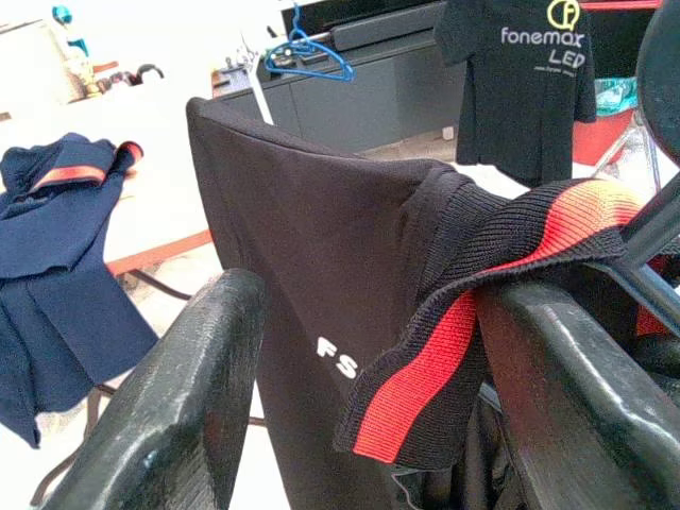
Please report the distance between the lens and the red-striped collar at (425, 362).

Approximately 0.105 m.

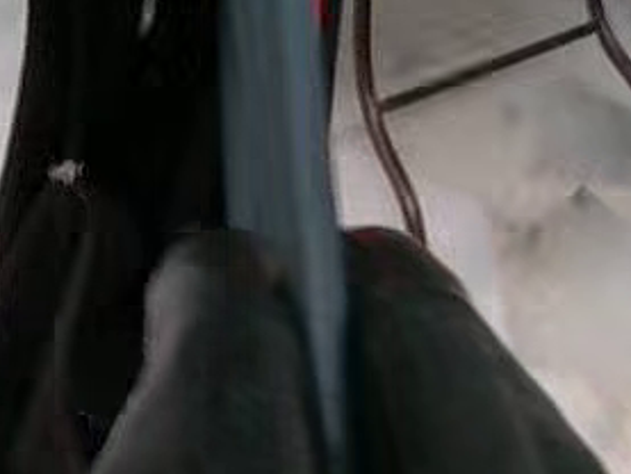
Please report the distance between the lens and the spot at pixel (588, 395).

Approximately 1.083 m.

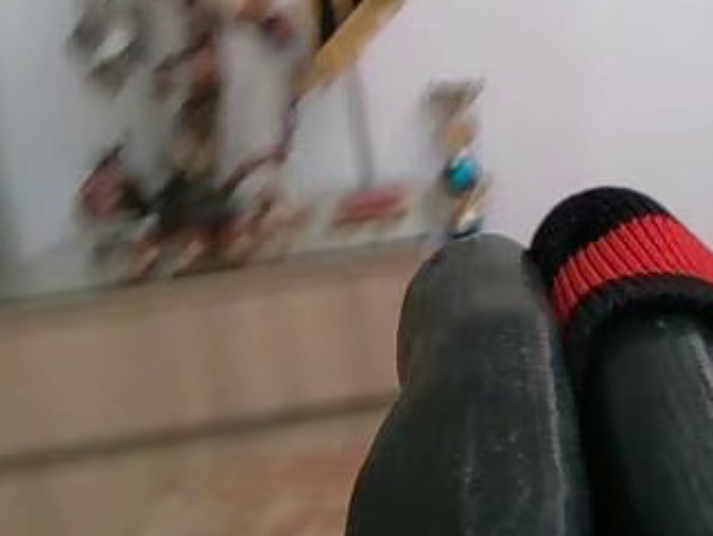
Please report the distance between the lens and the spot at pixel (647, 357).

Approximately 0.067 m.

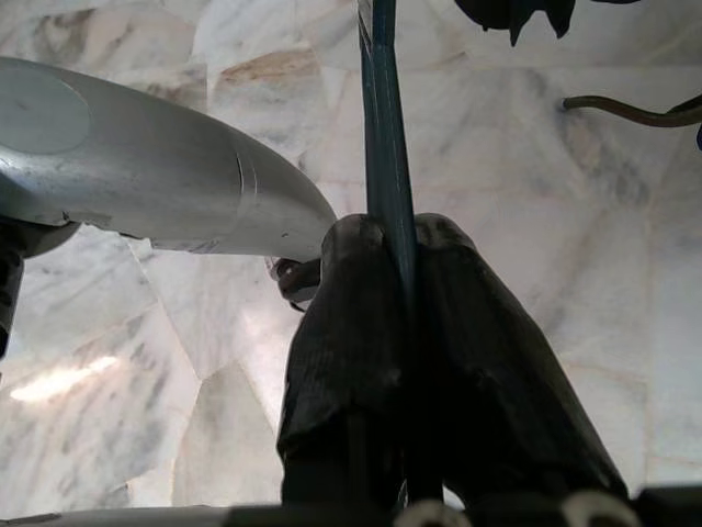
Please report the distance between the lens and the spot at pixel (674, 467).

Approximately 0.613 m.

